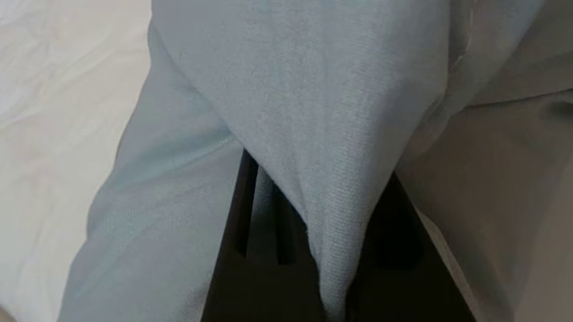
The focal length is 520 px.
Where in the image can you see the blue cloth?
[318, 2]

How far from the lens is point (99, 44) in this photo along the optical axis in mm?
637

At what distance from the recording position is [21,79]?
2.260 feet

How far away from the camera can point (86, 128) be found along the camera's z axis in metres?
0.580

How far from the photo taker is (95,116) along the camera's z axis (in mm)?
580

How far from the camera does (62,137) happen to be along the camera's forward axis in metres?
0.594

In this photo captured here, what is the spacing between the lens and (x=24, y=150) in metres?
0.621

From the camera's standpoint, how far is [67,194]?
0.549m

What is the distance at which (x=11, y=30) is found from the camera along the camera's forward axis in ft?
2.508
